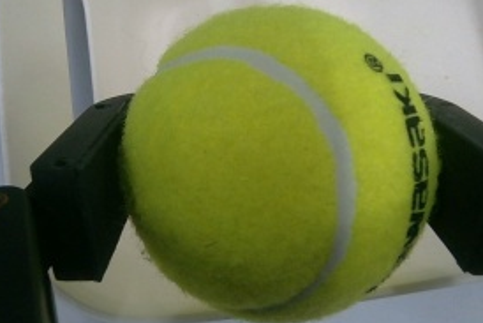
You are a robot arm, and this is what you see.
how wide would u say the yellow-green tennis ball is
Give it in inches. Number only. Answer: 2.1
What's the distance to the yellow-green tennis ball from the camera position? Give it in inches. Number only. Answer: 2.2
